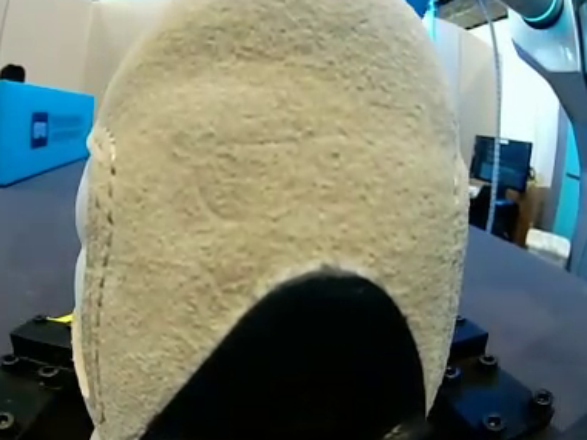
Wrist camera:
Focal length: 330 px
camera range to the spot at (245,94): 4.9 cm.
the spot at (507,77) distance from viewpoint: 255.7 cm.
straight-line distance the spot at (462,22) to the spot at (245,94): 450.9 cm.
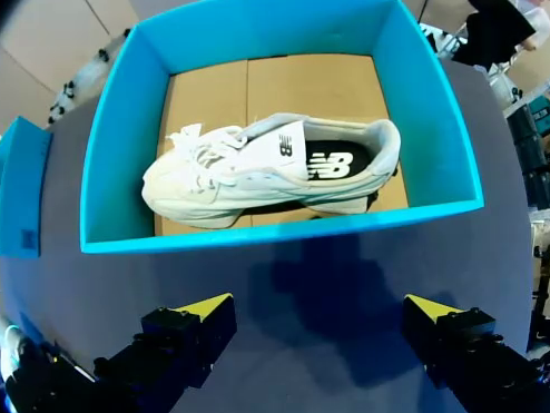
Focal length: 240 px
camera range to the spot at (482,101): 30.5 cm.
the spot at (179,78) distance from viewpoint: 33.9 cm.
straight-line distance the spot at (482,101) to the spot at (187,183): 54.9 cm.
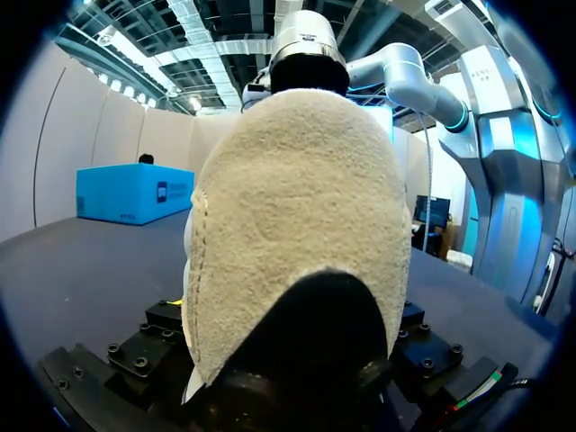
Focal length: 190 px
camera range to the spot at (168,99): 378.3 cm.
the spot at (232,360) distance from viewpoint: 4.4 cm.
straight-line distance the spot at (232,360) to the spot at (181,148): 280.2 cm.
